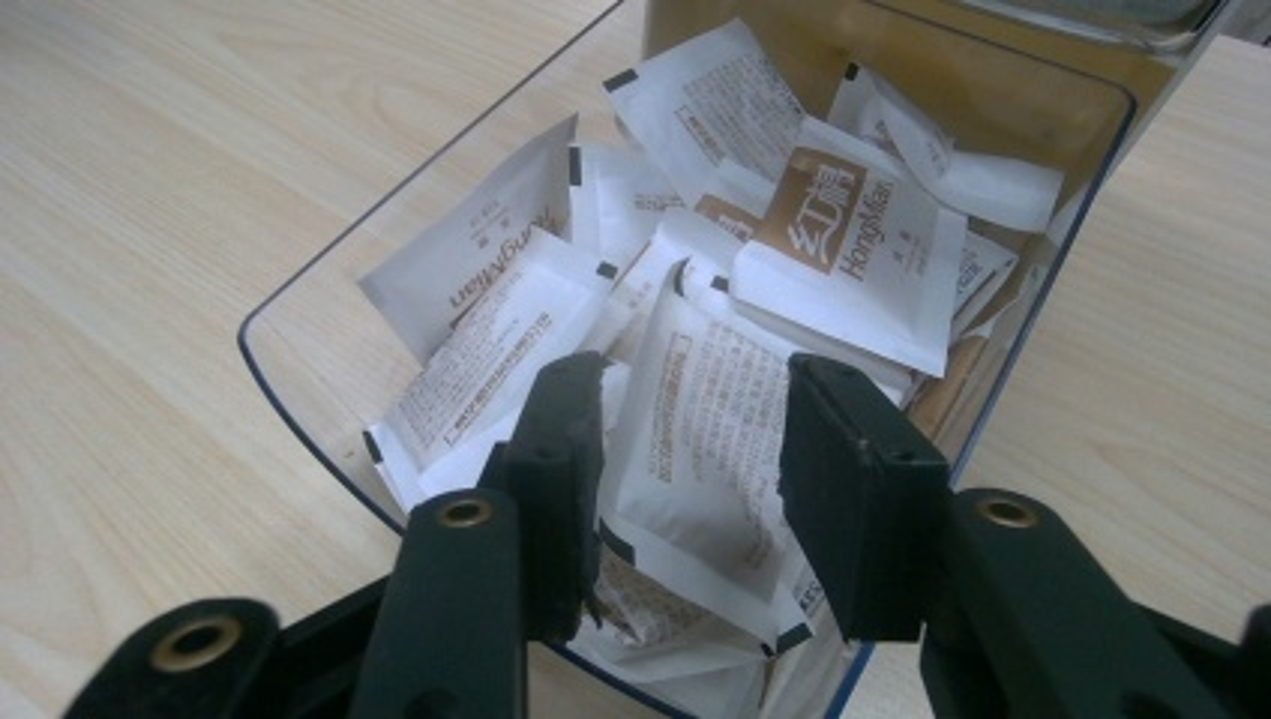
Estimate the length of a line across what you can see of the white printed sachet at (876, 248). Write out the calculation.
True size ≈ 4.8 cm
Edge pixels: (769, 210), (955, 277)
Size in the image = √((955 - 769)² + (277 - 210)²) = 198 px
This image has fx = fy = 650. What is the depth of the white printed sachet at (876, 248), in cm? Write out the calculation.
Depth = focal length · true size / size in the image = 650 · 4.8 / 198 = 15.8 cm
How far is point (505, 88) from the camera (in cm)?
28.4
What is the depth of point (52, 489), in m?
0.16
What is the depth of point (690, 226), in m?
0.15
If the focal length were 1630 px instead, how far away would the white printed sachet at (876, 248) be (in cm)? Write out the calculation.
Depth = focal length · true size / size in the image = 1630 · 4.8 / 198 = 39.5 cm
